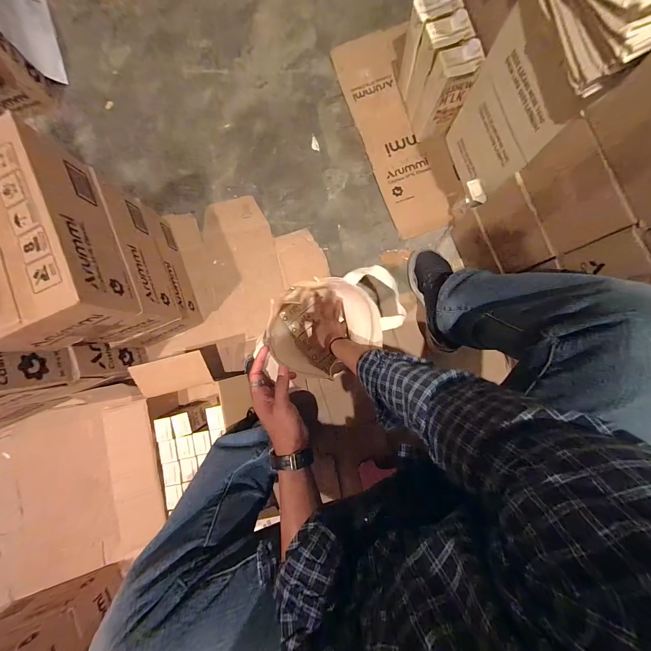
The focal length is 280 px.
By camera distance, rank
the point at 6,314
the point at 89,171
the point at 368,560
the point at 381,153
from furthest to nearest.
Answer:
the point at 381,153 > the point at 89,171 > the point at 6,314 > the point at 368,560

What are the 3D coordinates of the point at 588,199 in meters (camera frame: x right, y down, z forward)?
(0.370, -0.177, 0.395)

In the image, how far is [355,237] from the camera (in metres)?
0.74

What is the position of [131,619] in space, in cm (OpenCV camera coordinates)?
(-20.1, 30.4, 29.1)

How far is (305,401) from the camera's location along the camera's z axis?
28.23 inches

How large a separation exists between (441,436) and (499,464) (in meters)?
0.08

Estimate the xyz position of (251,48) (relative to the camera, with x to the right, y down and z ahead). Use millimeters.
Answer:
(-206, -775, 788)

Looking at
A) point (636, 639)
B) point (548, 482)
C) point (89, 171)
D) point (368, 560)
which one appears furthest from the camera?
point (89, 171)

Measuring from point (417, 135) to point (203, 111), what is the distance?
58.6 centimetres

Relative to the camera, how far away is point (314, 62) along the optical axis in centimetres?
76.4

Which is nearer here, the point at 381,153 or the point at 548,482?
the point at 548,482

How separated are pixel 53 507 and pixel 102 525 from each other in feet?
0.48

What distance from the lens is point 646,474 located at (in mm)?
160

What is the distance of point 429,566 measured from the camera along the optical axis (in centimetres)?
22.6

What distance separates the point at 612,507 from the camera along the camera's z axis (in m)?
0.15

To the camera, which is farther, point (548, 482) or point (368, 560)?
point (368, 560)

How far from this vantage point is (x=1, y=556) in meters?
0.70

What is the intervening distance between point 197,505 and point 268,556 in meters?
0.14

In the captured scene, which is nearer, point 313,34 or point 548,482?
point 548,482

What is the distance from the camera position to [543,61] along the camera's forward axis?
0.44 metres

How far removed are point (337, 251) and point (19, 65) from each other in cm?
89.3

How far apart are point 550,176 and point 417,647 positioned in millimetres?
582

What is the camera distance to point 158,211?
2.485ft
